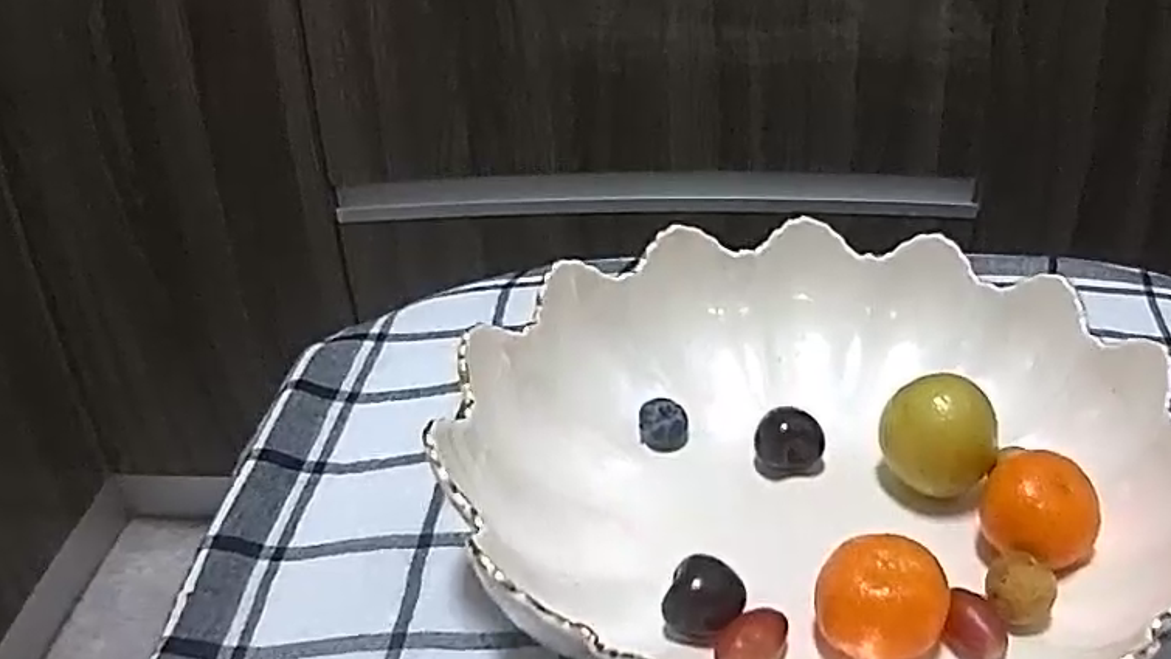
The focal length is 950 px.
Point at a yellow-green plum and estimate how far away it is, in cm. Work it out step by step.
Location: (939, 434)
Edges: (938, 372), (938, 504)
Size in the image = 504 - 372 = 132 px
True size ~ 5.1 cm
Distance from the camera = focal length * true size / size in the image = 950 * 5.1 / 132 = 36.7 cm
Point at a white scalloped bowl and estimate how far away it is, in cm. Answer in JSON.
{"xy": [794, 315], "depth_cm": 44.4}
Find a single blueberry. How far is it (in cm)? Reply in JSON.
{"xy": [663, 424], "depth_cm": 40.2}
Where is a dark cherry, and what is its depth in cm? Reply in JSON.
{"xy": [701, 594], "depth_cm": 31.1}
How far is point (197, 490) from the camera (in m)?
1.068
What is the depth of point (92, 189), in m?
0.832
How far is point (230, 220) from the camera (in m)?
0.856
